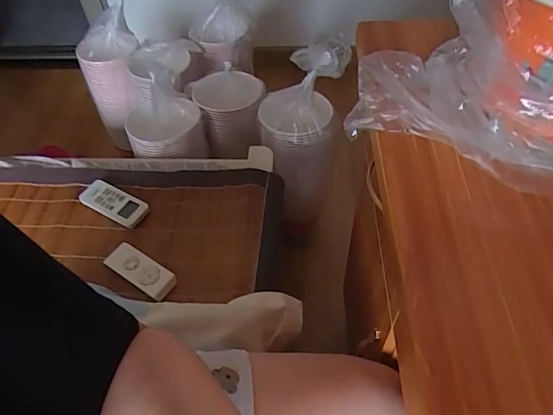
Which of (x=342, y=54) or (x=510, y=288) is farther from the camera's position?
(x=342, y=54)

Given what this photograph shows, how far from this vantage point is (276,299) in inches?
25.13

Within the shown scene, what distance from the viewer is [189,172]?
0.814 m

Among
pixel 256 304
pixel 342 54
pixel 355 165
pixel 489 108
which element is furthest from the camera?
pixel 355 165

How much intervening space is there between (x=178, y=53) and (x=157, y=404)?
945mm

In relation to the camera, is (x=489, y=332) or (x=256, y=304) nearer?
(x=489, y=332)

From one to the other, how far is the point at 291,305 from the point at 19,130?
1.510 metres

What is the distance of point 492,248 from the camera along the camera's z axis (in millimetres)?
320

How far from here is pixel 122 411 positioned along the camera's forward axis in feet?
0.909

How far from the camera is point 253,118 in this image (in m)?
0.902

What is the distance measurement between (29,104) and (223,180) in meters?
1.225

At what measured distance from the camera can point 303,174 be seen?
39.70 inches

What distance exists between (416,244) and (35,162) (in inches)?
31.45

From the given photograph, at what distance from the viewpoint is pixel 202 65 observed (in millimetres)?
1084

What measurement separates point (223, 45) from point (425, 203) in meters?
0.797

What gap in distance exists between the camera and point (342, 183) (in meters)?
1.067

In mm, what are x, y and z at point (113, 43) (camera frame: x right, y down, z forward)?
(-400, -402, 1046)

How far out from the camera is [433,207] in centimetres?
35.5

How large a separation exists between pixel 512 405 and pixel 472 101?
0.233 metres

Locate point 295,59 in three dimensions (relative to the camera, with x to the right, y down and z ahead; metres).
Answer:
(0.037, -0.284, 0.815)

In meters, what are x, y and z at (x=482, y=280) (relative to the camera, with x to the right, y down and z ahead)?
(0.147, 0.052, 0.303)

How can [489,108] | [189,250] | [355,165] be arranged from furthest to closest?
[355,165] > [189,250] > [489,108]
